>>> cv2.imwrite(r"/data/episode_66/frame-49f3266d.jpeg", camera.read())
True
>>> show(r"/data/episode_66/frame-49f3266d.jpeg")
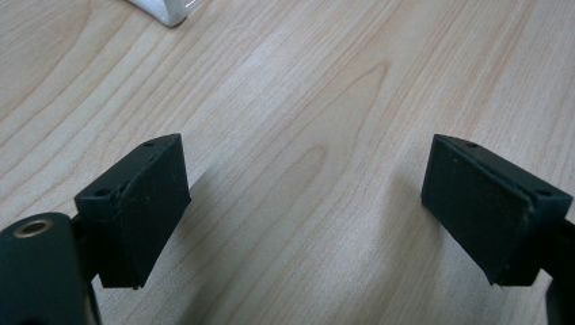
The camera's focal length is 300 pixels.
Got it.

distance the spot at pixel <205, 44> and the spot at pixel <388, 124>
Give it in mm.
86
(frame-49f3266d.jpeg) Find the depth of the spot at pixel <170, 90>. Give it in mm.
120
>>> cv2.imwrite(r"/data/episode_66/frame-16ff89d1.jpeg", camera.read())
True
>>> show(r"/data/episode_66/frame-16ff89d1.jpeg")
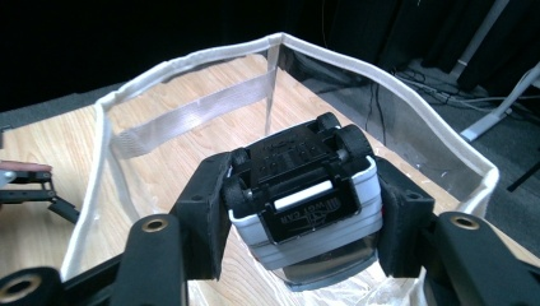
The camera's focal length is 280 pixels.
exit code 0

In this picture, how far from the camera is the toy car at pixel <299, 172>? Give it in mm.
76
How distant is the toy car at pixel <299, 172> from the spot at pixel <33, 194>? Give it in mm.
351
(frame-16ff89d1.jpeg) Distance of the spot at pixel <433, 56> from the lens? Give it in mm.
2559
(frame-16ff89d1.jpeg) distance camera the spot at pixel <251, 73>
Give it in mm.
604
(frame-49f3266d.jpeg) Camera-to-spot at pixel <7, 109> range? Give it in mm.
115
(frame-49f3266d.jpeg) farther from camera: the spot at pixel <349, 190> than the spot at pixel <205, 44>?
no
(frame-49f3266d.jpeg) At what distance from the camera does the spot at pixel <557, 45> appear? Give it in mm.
135
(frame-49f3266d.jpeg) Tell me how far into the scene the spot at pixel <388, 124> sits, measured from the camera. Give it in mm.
117
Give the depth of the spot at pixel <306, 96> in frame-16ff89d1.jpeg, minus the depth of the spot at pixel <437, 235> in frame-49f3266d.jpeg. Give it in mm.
467
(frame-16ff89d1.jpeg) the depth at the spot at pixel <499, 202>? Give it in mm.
1521
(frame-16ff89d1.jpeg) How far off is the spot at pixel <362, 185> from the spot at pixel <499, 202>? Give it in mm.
1934
